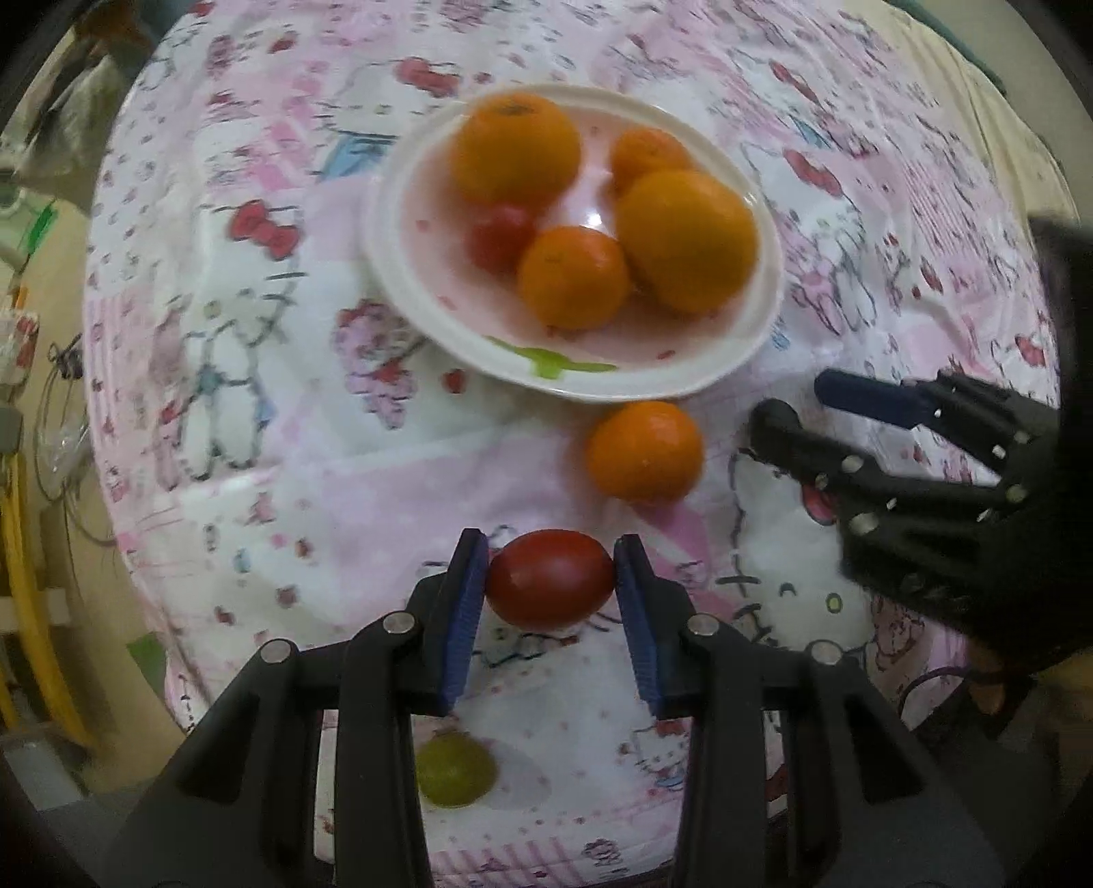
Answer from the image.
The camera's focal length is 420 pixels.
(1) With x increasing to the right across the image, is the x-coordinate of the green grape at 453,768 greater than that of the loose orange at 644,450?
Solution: No
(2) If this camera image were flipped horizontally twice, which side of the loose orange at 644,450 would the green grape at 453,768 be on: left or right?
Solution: Left
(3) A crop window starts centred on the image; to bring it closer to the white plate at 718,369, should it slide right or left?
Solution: Right
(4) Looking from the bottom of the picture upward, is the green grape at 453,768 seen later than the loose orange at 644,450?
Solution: No
